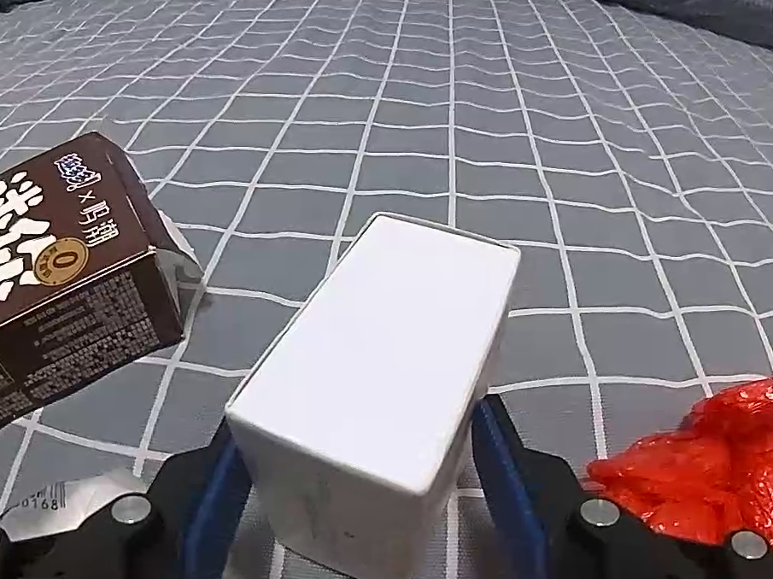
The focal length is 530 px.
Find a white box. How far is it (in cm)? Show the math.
Position in the image: (350, 416)
Edge pixels: (264, 353), (467, 425)
Apparent size = √((467 - 264)² + (425 - 353)²) = 215 px
Actual size ≈ 4.2 cm
Distance = focal length × actual size / apparent size = 530 × 4.2 / 215 = 10.4 cm
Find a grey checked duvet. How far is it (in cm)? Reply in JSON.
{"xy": [721, 212], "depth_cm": 25.7}
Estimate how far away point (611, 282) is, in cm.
21.0
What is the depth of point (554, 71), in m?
0.393
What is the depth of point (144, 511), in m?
0.073
